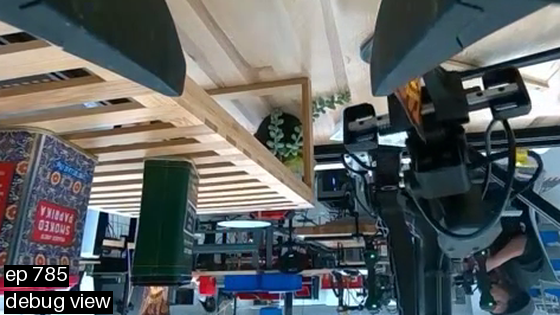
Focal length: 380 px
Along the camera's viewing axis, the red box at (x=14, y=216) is 20.4 cm out.
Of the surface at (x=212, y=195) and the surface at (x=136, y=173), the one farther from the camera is the surface at (x=212, y=195).
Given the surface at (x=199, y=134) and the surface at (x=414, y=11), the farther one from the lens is the surface at (x=199, y=134).
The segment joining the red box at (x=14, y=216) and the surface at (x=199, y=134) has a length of 9.8 cm.
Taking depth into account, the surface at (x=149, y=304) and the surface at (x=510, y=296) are 218.8 cm apart.
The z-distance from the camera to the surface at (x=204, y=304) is 432.8 cm.
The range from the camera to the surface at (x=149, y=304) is 40.7 cm.
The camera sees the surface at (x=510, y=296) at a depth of 200.8 cm.
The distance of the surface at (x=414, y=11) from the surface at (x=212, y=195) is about 34.1 cm.
